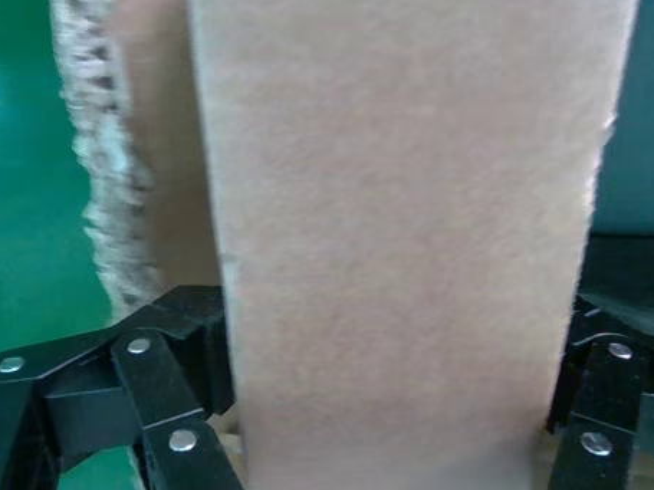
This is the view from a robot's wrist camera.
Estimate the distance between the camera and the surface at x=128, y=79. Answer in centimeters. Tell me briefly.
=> 18.4 centimetres, roughly.
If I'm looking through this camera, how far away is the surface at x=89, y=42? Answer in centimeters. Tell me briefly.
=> Maybe 18.2 centimetres.
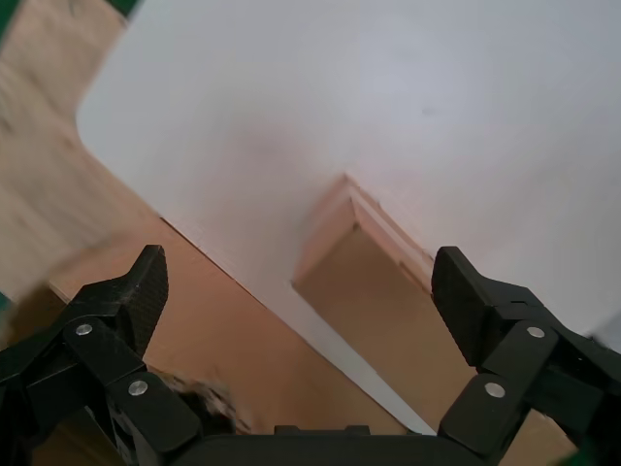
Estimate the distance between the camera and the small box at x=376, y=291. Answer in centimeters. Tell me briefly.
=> 22.6 centimetres, roughly.
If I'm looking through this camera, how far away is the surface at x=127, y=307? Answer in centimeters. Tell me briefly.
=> Maybe 11.5 centimetres.
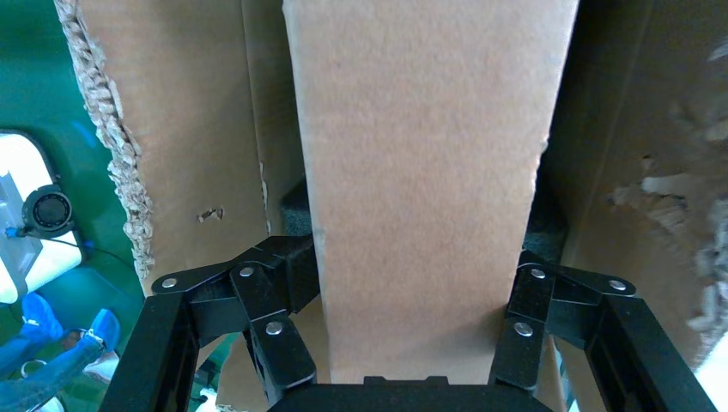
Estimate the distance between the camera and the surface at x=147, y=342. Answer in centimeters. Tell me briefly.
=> 8.9 centimetres, roughly.
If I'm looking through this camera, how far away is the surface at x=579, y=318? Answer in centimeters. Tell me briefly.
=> Maybe 11.4 centimetres.
